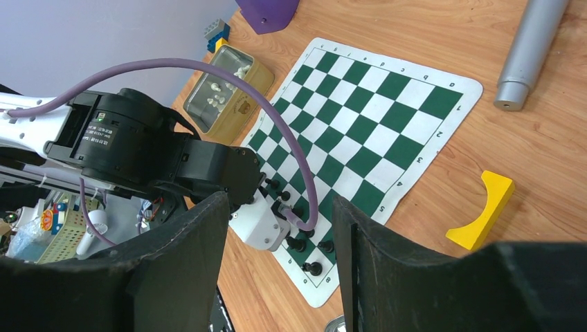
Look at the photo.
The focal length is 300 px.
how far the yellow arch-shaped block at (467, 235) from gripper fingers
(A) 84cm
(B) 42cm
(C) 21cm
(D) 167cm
(C)
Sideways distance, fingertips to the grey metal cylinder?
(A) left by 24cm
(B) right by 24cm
(B)
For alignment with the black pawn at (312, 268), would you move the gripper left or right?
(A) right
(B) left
(A)
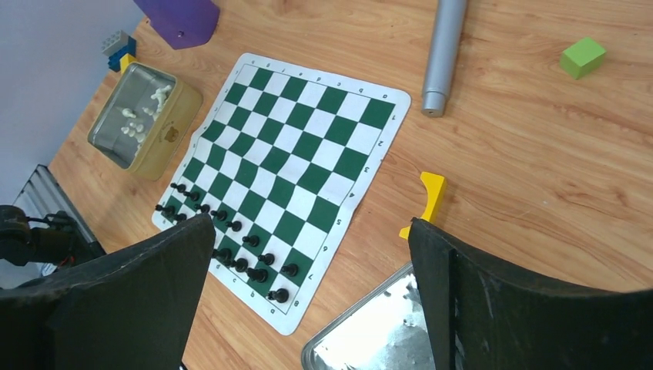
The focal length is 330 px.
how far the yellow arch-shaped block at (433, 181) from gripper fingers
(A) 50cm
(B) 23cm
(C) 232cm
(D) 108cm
(B)
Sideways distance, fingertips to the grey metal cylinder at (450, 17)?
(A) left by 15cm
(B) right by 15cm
(B)
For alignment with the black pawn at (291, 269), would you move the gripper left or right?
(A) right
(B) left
(B)
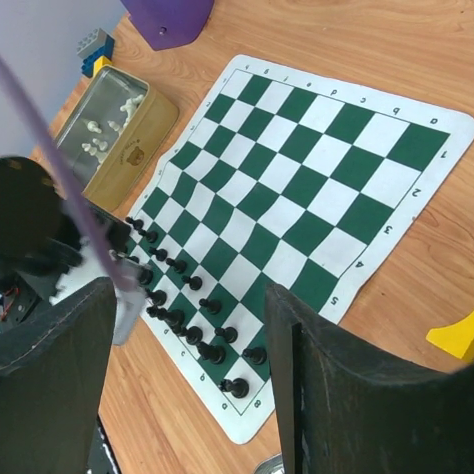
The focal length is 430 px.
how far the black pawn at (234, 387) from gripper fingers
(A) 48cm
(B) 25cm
(B)
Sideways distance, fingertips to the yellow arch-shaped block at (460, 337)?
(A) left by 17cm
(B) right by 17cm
(B)
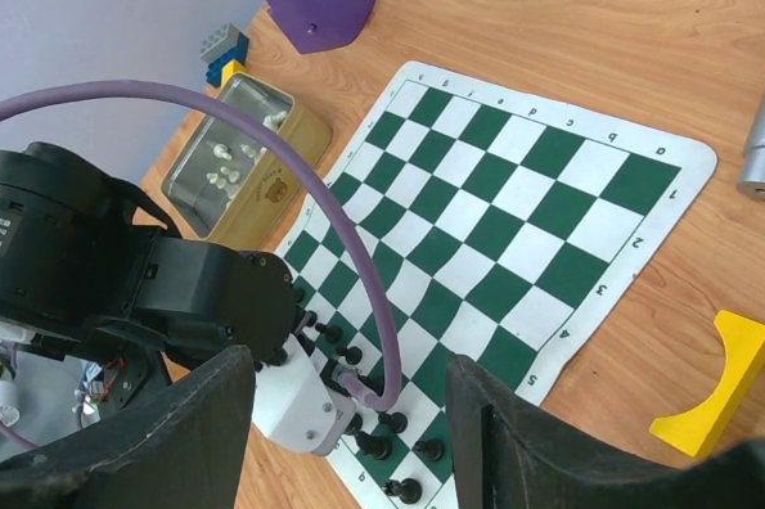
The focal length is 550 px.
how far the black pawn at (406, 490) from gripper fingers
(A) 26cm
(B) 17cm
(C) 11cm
(A)
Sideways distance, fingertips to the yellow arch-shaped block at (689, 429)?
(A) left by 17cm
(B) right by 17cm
(B)
